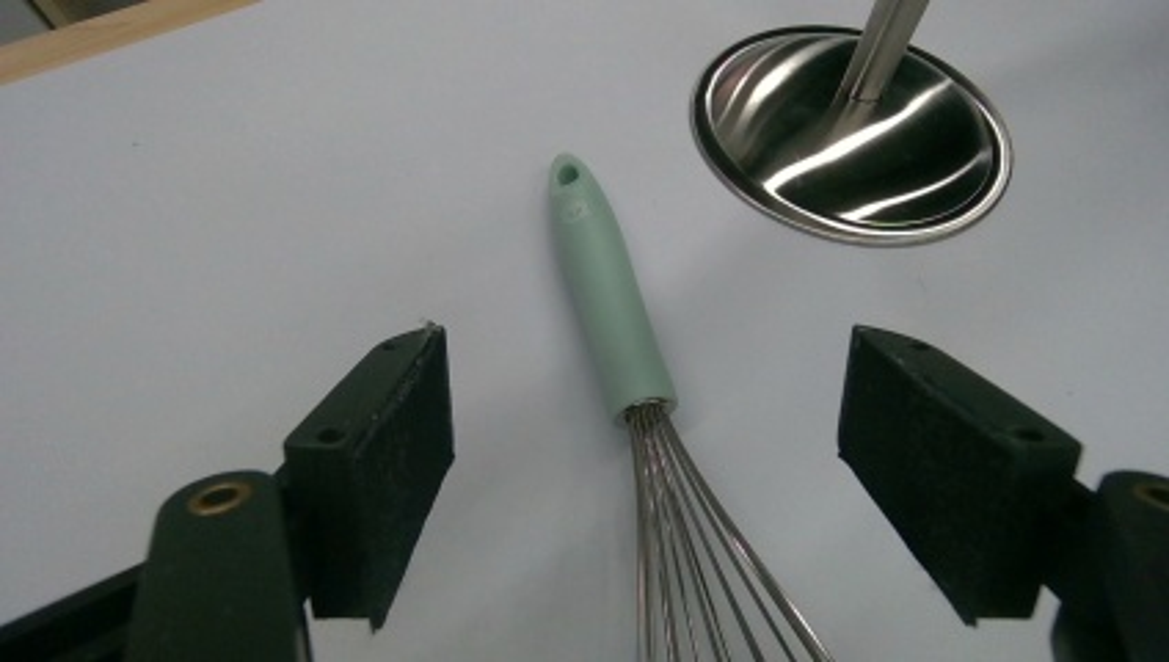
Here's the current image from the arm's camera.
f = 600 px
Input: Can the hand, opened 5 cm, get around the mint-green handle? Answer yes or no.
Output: yes
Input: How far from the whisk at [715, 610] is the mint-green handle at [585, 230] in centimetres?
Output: approx 13.3 cm
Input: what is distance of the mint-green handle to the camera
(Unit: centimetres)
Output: 22.0 cm or so.
